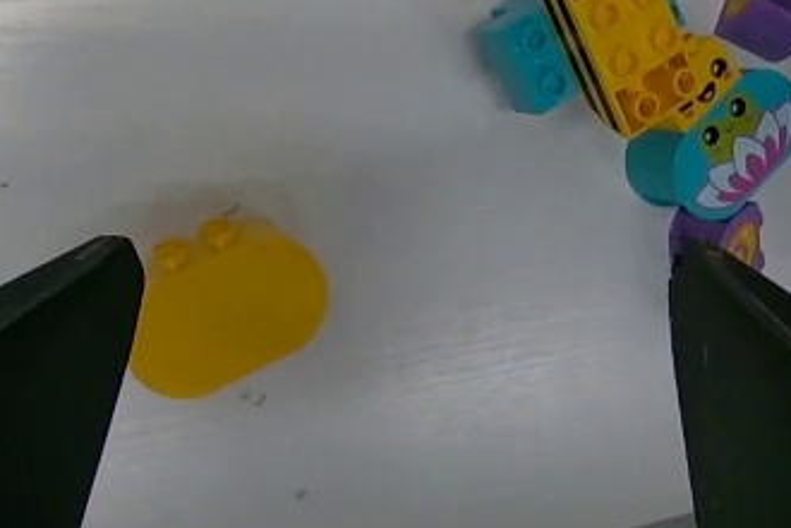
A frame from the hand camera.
Input: Working left-to-right across the frame, which of the purple lego at <751, 22> and the teal-blue lego at <523, 54> gets handled last, the purple lego at <751, 22> or the teal-blue lego at <523, 54>?
Output: the purple lego
Input: Which way should I slide the picture under the crop box to centre the teal-blue lego at <523, 54>, left or right?
Output: left
Input: Viewed in portrait after a clockwise quarter-turn, does the purple lego at <751, 22> lie toward the bottom or top?
Output: bottom
